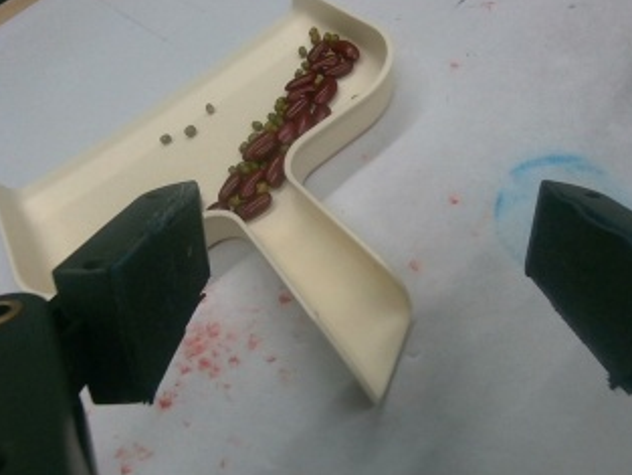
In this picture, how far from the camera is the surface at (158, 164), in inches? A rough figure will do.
Somewhere near 8 in.
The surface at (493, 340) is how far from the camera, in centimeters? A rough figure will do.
The camera is 13 cm from the surface at (493, 340).
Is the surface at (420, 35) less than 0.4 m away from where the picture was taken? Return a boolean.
true
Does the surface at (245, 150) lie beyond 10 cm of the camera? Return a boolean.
true
